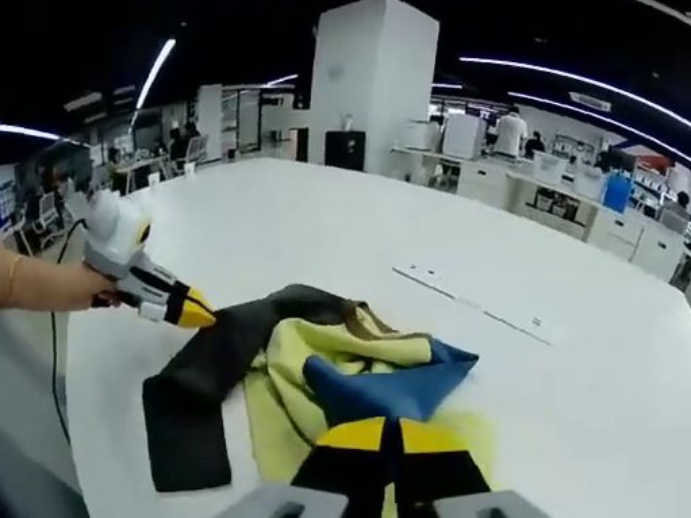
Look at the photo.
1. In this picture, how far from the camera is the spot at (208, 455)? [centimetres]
18.6 cm
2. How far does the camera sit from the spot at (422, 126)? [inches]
89.7 in
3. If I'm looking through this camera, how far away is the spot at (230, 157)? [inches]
239.9 in
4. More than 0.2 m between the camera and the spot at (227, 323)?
Yes
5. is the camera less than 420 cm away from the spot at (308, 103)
Yes
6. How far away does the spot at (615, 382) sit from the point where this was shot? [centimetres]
22.4 cm
